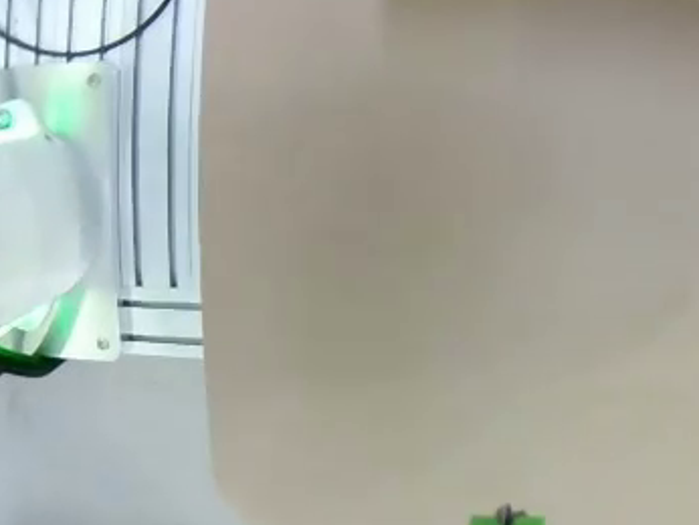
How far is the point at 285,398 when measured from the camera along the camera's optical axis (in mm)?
427

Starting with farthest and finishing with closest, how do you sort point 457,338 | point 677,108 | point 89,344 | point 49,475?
point 49,475
point 89,344
point 457,338
point 677,108

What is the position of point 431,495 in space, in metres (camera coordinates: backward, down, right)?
(-0.435, 0.146, 0.050)

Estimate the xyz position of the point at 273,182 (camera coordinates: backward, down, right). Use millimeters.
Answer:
(-395, -44, -42)

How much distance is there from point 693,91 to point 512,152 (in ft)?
0.354

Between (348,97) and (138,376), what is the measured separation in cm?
119.3

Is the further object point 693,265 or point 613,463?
point 613,463

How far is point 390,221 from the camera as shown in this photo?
0.393 m

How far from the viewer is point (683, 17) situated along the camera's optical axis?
348mm

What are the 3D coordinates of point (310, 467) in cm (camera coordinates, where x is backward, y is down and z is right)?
(-43.8, 12.7, -2.6)

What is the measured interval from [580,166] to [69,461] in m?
1.456

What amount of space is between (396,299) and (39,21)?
0.374m

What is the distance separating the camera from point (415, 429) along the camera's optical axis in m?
0.424

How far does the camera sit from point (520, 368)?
40.8 centimetres

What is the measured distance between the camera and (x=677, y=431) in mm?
408

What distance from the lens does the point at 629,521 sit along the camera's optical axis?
16.82 inches

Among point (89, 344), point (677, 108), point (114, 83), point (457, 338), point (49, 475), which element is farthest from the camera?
point (49, 475)

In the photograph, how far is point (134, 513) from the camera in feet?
5.028

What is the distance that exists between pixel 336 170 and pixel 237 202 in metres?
0.058

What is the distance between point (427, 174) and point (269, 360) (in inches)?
5.56

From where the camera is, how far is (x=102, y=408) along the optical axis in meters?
1.472

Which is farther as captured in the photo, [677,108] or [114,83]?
[114,83]

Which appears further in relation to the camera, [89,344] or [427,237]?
[89,344]
